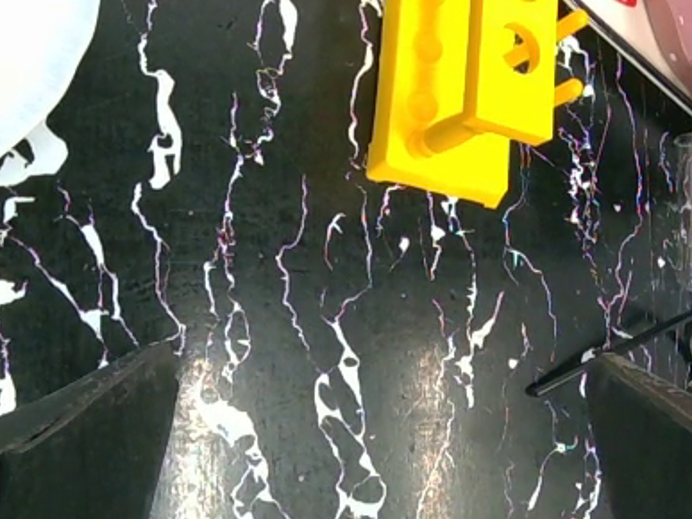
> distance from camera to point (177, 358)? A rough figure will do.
I'd estimate 30 cm.
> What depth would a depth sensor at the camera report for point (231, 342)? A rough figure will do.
Estimated at 31 cm.
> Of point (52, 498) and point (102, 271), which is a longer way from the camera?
Point (102, 271) sits farther back.
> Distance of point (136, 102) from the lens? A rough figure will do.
The camera is 30 cm from point (136, 102).
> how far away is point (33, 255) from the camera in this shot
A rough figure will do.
About 28 cm.
